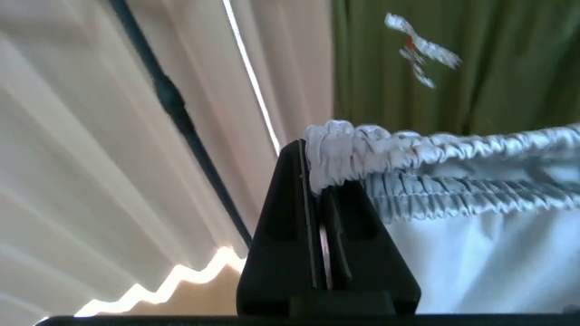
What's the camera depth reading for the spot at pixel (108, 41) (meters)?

0.567

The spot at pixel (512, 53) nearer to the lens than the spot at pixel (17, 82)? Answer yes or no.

Yes.

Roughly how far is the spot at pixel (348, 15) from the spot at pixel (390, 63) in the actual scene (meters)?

0.114

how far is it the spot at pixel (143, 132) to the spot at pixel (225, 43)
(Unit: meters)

0.307

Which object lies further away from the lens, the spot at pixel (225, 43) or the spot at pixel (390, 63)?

spot at pixel (225, 43)

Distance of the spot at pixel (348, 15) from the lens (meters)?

0.516

